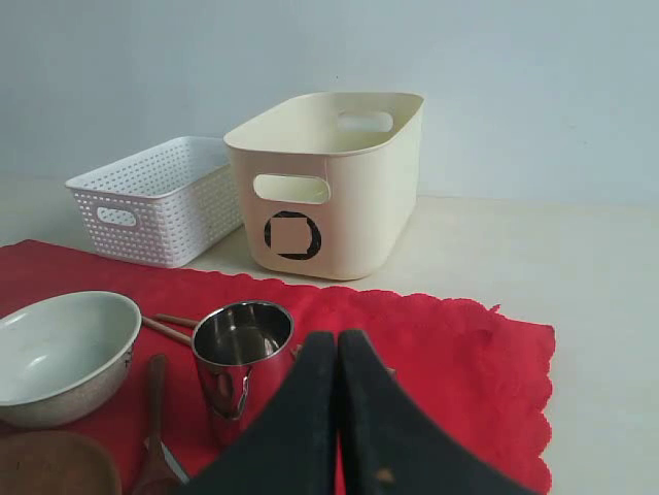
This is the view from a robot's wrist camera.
Question: Now find how far the steel cup at [241, 356] is from the spot at [22, 196]. (Unit: centimeters) Tell me briefly.
Answer: approx 68.9 centimeters

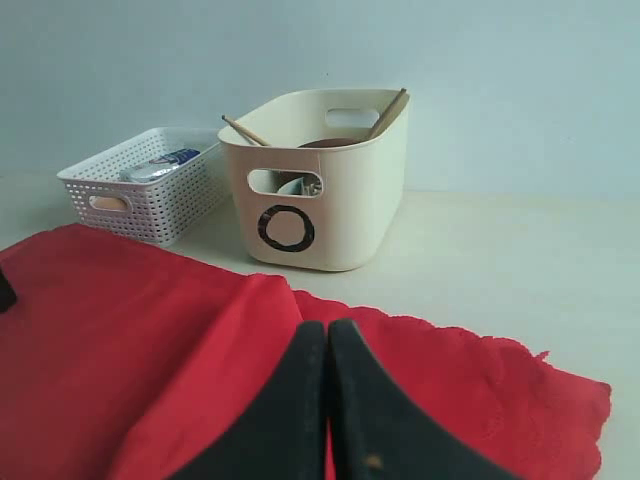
Question: Now find how far the cream bin at [340, 200] is from the cloth at [121, 341]. (Unit: centimeters) Tell me briefly.
Answer: approx 22.5 centimeters

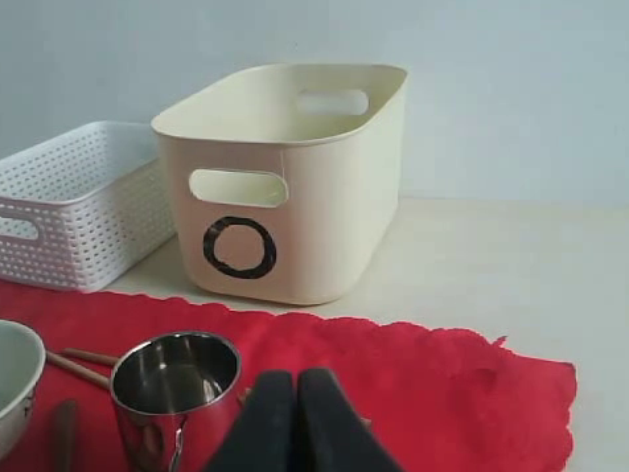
Question: Now find how far the spot at [315, 320] is from the spot at [501, 209]. (Unit: centimeters) Tell me briefly.
Answer: approx 28.2 centimeters

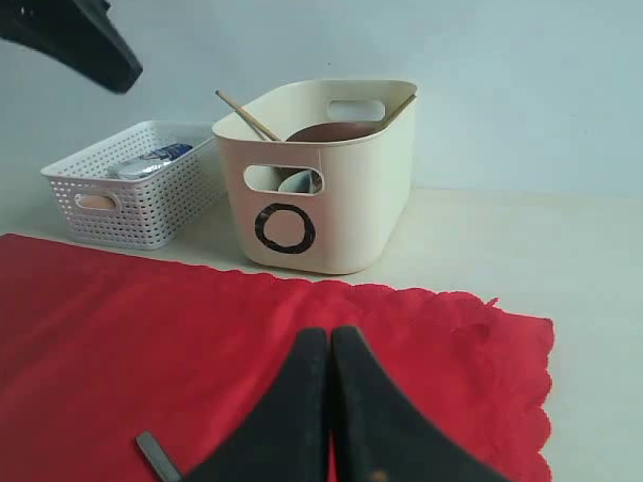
Question: Now find how far the cloth at [108, 327] is from the spot at [198, 317]. (Unit: centimeters) Tell me briefly.
Answer: approx 7.8 centimeters

